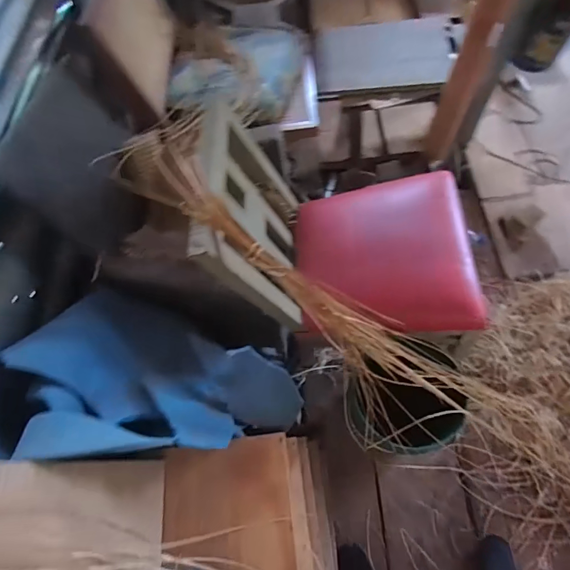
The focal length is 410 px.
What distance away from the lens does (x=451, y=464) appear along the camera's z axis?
3.856ft

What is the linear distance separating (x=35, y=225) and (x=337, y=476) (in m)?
1.099

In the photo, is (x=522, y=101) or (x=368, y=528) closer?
(x=368, y=528)

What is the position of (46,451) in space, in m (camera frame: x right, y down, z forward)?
(-0.475, 0.331, 0.808)

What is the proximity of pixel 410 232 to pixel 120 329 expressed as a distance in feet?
2.666

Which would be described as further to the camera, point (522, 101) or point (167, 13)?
point (522, 101)

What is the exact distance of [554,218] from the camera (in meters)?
1.534

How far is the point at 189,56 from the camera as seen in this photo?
1359mm

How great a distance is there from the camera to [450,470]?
1.188 m

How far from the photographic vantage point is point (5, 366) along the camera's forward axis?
0.840 m

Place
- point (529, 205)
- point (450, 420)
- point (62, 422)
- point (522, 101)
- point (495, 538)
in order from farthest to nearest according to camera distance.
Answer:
point (522, 101) > point (529, 205) > point (495, 538) > point (450, 420) > point (62, 422)

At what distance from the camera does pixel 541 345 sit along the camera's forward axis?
128.7 centimetres

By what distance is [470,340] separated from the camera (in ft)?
3.559

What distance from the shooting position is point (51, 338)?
0.922 metres

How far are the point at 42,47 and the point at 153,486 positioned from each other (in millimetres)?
1184

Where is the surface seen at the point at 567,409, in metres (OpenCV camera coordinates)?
(0.846, 0.373, 1.215)

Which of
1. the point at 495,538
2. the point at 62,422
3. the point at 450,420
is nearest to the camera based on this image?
the point at 62,422

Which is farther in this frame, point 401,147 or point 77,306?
point 401,147

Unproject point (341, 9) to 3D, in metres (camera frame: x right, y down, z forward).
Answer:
(0.275, -1.344, 1.976)

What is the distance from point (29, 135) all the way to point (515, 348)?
56.81 inches

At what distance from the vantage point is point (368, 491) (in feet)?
4.006

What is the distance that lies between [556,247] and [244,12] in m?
1.587

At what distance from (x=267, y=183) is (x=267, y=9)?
122.1cm
